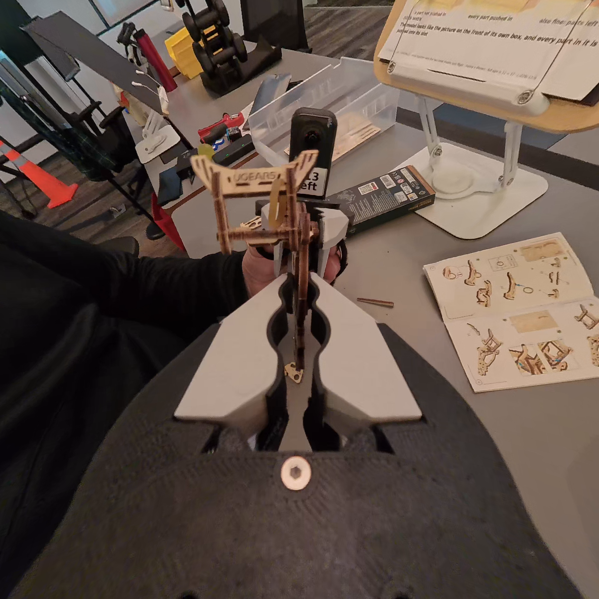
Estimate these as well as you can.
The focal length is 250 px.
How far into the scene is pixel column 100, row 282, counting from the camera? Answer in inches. Its depth is about 12.6 in.
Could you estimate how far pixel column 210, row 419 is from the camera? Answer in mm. Maybe 63 mm.
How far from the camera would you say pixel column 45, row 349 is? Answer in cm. I'd say 23.0 cm.
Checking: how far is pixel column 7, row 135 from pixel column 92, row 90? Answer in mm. Around 1083 mm.
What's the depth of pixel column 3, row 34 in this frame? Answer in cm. That's 210.4 cm.
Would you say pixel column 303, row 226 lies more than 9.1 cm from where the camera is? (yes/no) yes
